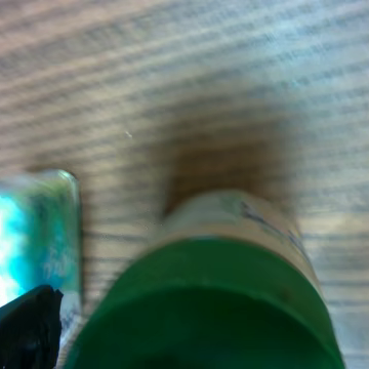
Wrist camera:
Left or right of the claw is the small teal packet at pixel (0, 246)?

left

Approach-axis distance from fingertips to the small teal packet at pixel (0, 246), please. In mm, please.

15

